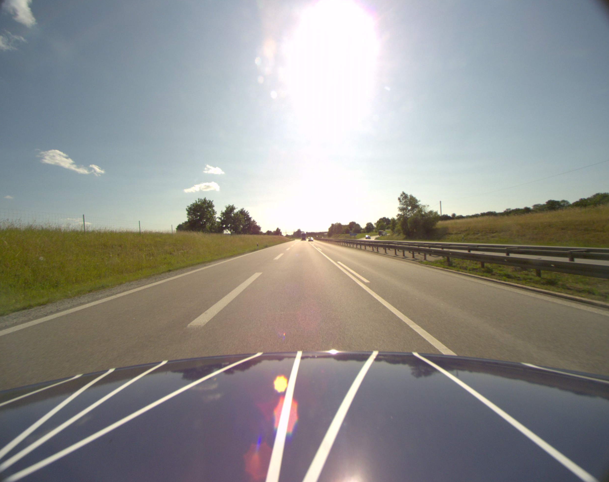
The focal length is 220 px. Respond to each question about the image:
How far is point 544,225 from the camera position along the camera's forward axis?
26.2 m

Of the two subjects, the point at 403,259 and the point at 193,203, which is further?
the point at 193,203

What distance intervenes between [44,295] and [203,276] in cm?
531

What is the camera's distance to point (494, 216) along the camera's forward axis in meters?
41.4

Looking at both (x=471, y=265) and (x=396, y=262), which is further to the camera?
(x=396, y=262)

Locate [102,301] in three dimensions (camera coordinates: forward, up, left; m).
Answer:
(6.41, -1.76, 5.89)

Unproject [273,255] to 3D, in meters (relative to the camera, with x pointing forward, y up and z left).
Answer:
(20.04, -1.33, 2.80)

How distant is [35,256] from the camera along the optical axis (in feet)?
32.3

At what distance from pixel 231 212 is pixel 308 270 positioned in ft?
177

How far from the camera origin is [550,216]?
97.1ft

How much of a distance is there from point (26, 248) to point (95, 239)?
446 centimetres

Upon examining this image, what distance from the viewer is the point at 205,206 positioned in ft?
128

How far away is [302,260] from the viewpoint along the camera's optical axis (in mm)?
15929

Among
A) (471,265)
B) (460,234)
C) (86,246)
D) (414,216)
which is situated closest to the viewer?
(471,265)

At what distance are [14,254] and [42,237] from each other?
153 centimetres

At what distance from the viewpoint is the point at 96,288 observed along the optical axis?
820 centimetres

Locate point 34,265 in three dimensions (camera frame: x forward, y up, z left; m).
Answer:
(9.16, -1.02, 11.32)

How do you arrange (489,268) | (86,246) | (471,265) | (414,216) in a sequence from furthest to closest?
(414,216) > (86,246) > (471,265) > (489,268)

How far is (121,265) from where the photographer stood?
1257cm

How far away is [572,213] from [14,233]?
168 feet

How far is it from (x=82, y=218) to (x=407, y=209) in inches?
2262

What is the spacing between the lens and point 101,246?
13.7 m

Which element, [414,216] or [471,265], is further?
[414,216]
